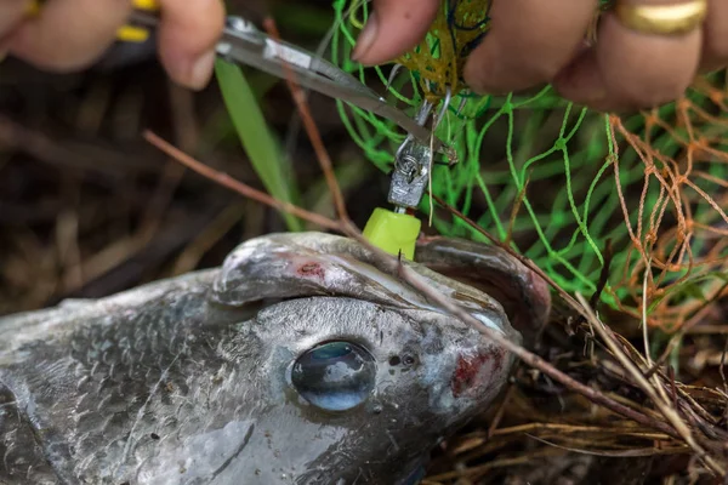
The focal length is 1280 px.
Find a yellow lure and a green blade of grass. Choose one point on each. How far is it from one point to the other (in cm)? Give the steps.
Yellow lure: pixel (393, 232), depth ~ 26.9 cm
Green blade of grass: pixel (256, 136), depth ~ 37.8 cm
Gap in the image plane ~ 4.8 cm
Depth gap = 37.8 - 26.9 = 10.9 cm
Total distance = sqrt(gap in the image plane**2 + depth gap**2) = sqrt(4.8**2 + 10.9**2) = 11.9 cm
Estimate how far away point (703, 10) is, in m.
0.215
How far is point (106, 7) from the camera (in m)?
0.222
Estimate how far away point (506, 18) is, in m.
0.218
